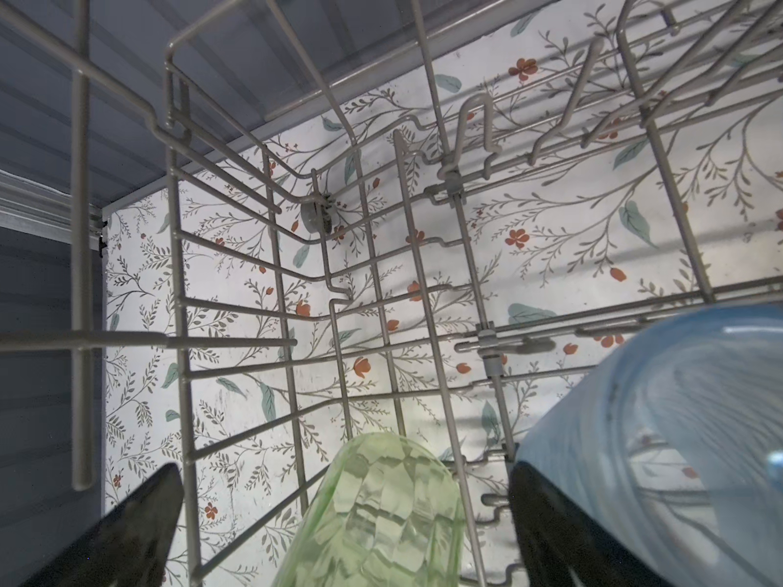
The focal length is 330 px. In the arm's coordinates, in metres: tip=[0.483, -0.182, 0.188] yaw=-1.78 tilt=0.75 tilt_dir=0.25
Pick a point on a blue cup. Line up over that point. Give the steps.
Blue cup: pixel (678, 431)
Where the gripper would land: (431, 406)
Error right in the image ~ 0.076 m
Error up in the image ~ 0.018 m (as if seen from straight overhead; perspective puts the point's pixel below the landing spot)
Image right, in the arm's axes = (cos(yaw), sin(yaw)) = (cos(-1.78), sin(-1.78)) = (-0.208, -0.978)
Image up, in the arm's axes = (-sin(yaw), cos(yaw)) = (0.978, -0.208)
Move = error right * image right + error up * image up = 0.076 * (-0.208, -0.978) + 0.018 * (0.978, -0.208) = (0.002, -0.078) m
Target = tip + move = (0.483, -0.182) + (0.002, -0.078) = (0.485, -0.260) m
Distance to move = sqrt(0.002**2 + (-0.078)**2) = 0.078 m
Lined up before the move (within 0.02 m)? 0.078 >= 0.02, so no
